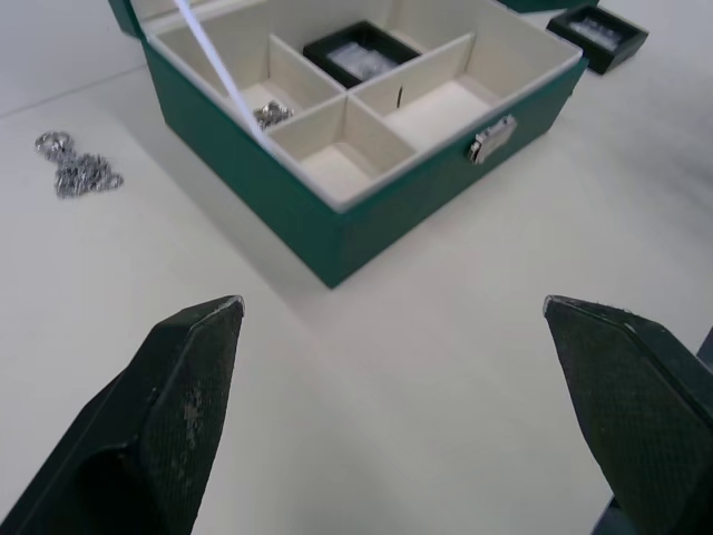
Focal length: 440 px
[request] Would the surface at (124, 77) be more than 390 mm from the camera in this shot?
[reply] Nope.
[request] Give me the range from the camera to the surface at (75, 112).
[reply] 289 mm.
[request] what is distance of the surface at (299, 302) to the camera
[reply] 234 mm.
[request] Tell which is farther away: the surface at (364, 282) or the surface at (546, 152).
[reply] The surface at (546, 152).
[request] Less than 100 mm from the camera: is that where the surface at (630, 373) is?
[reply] Yep.
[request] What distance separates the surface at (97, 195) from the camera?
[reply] 255 mm.
